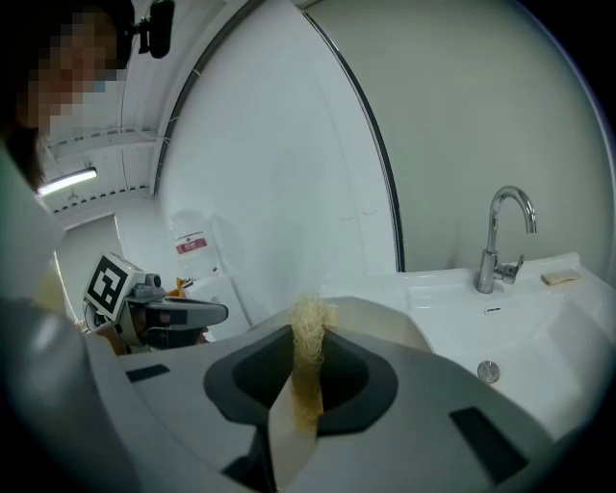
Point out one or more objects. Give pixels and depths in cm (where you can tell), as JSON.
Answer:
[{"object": "scrubber", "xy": [308, 337]}, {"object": "pan", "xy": [385, 323], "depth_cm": 23.3}]

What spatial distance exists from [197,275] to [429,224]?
4.045 feet

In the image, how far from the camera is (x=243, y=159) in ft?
1.986

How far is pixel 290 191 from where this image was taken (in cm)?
52.4

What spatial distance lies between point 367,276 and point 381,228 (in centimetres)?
16.3

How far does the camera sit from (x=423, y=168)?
0.377 m

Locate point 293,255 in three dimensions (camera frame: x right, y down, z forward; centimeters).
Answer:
(-5.4, 2.2, 60.9)

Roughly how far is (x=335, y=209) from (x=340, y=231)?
0.243 ft

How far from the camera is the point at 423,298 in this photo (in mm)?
318

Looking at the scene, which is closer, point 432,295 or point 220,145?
point 432,295

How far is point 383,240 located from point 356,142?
0.299 meters

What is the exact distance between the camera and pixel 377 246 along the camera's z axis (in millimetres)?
416

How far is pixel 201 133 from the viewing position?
75.3 centimetres

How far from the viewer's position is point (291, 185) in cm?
51.3

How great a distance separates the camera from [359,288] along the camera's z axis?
43.9cm

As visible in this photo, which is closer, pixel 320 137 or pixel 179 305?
pixel 179 305

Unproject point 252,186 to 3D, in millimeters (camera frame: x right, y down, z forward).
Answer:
(-245, -296, 620)

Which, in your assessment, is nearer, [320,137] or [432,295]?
[432,295]
